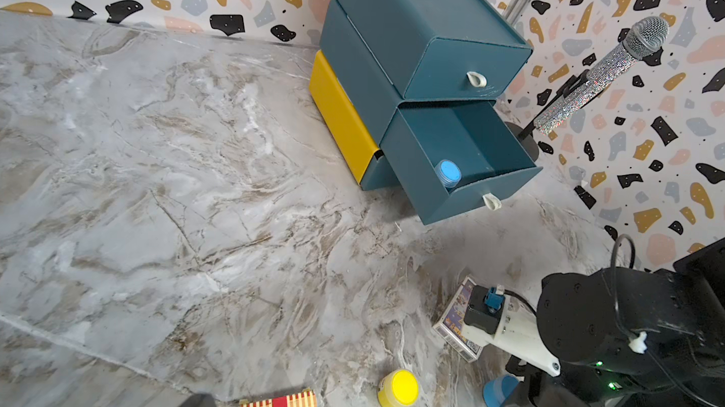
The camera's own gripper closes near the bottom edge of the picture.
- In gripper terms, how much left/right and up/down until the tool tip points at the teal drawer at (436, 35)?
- 56 mm to the right; 85 mm up
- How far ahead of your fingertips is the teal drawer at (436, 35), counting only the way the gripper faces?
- 309 mm
